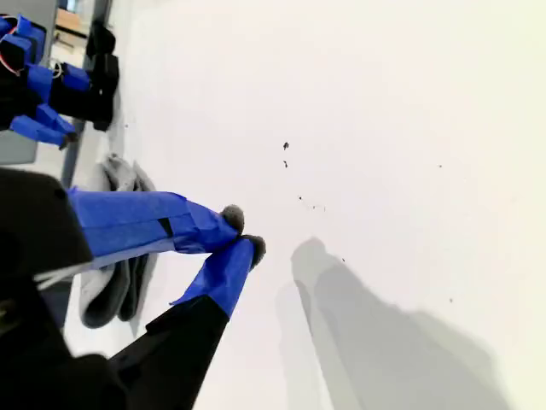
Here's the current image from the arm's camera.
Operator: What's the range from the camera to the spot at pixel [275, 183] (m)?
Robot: ~0.180 m.
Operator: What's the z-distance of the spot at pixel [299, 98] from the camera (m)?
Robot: ~0.173 m.
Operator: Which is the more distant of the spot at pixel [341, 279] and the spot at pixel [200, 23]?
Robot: The spot at pixel [200, 23].
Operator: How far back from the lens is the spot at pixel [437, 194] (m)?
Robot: ~0.112 m.
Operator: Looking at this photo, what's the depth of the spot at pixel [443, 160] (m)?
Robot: ~0.112 m.
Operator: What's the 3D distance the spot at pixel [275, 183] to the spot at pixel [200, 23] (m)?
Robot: ~0.172 m.
